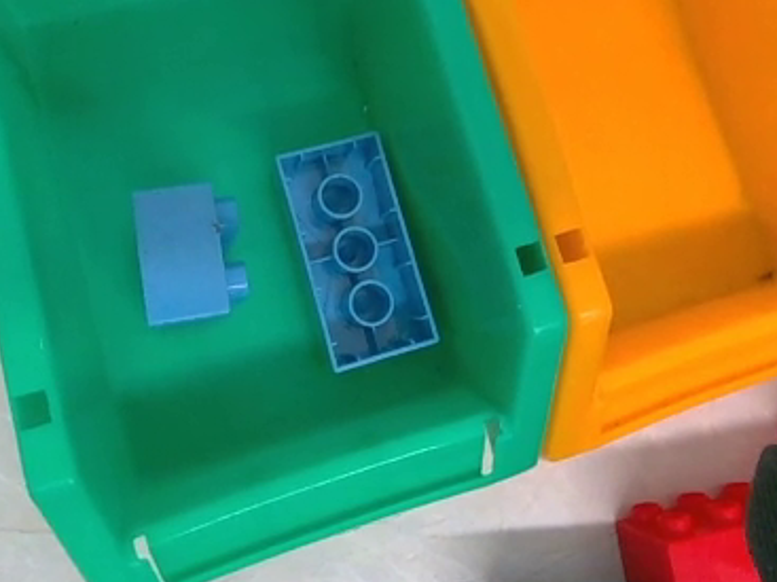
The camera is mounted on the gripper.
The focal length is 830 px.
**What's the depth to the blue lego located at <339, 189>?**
approximately 0.248 m

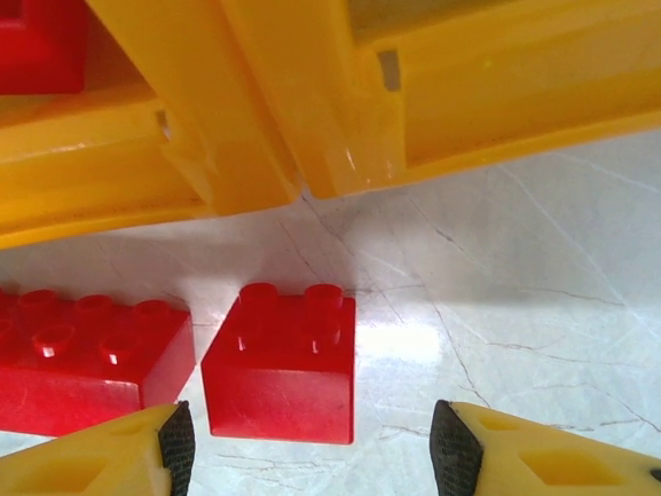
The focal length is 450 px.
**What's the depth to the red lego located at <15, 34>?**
approximately 0.069 m

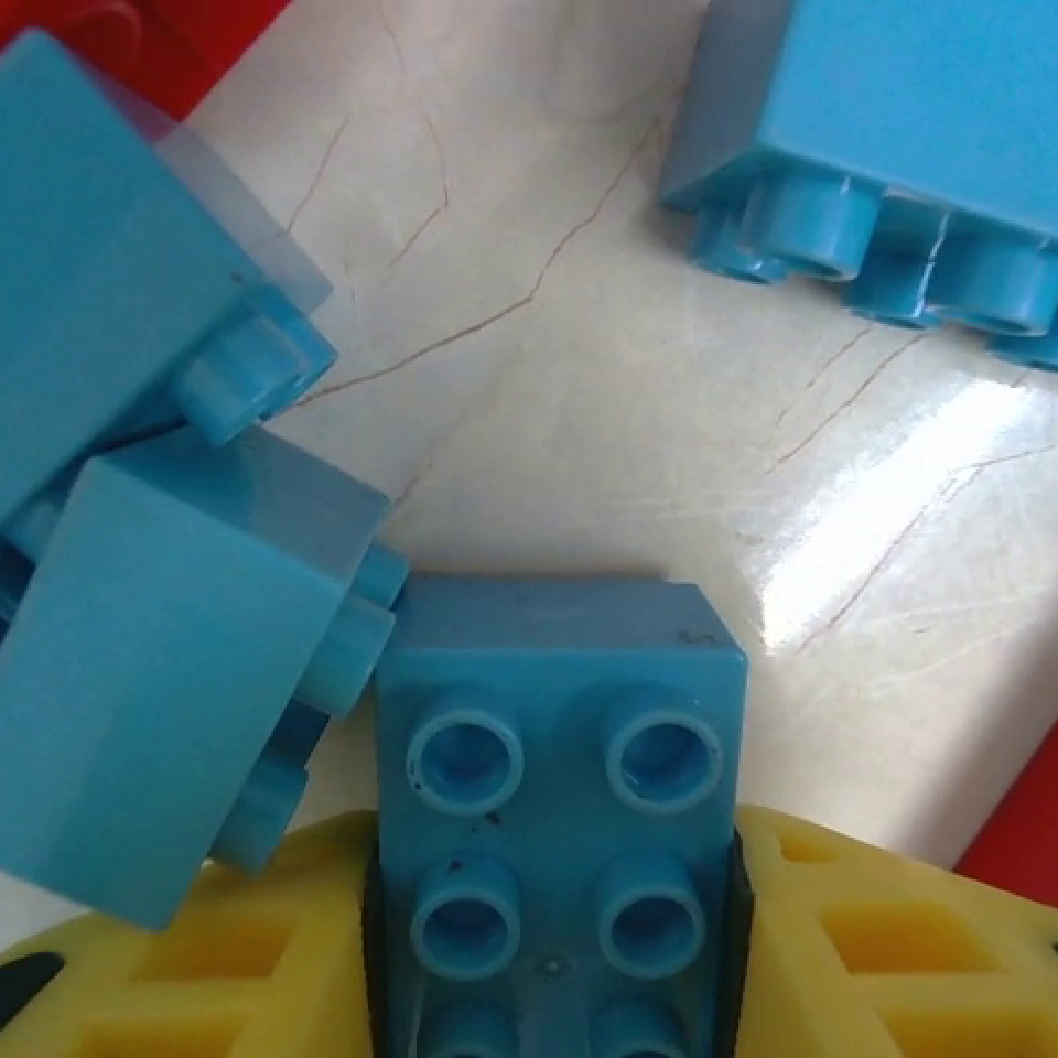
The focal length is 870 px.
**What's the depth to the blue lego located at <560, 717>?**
approximately 0.074 m

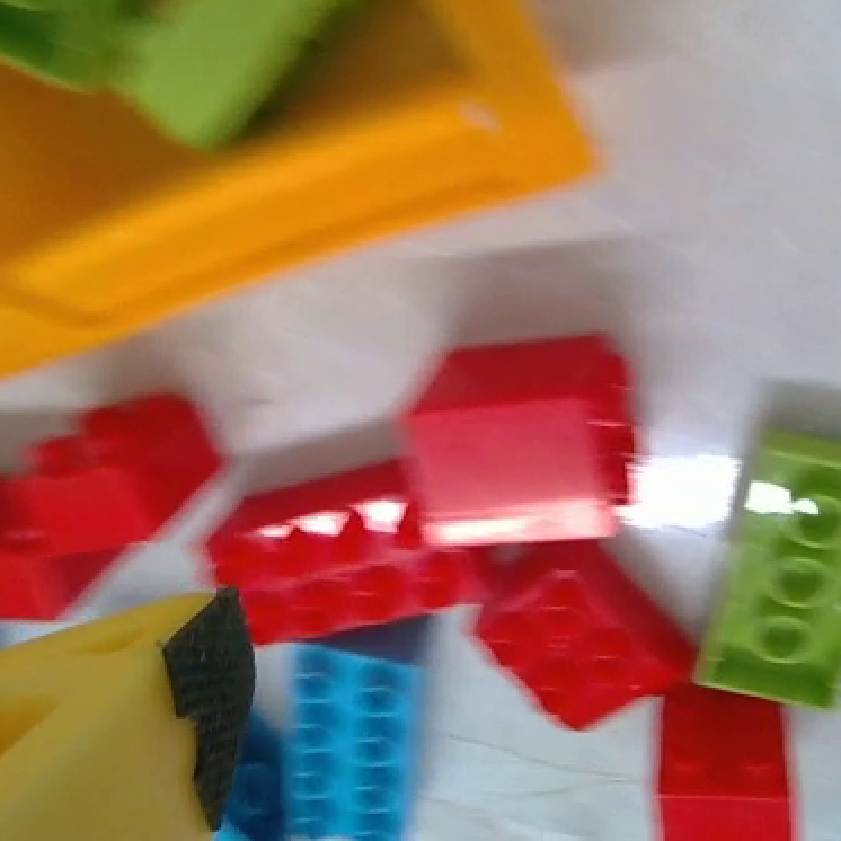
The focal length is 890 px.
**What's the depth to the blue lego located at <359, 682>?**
approximately 0.213 m

